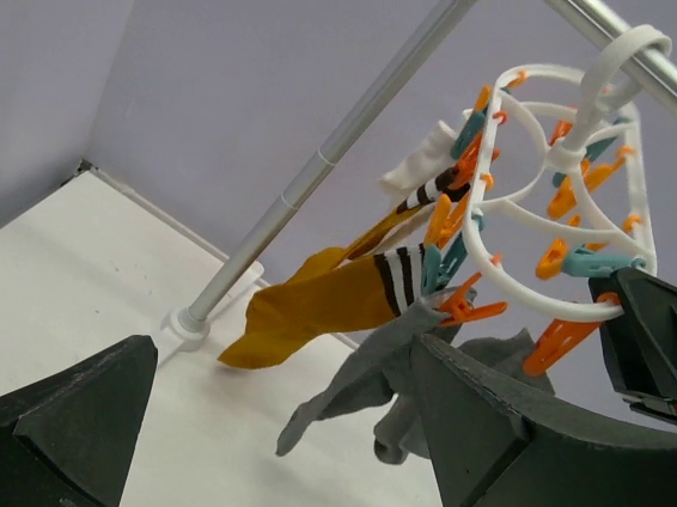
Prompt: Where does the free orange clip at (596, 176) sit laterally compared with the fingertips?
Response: 22.1 cm right.

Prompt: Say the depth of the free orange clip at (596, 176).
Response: 33.5 cm.

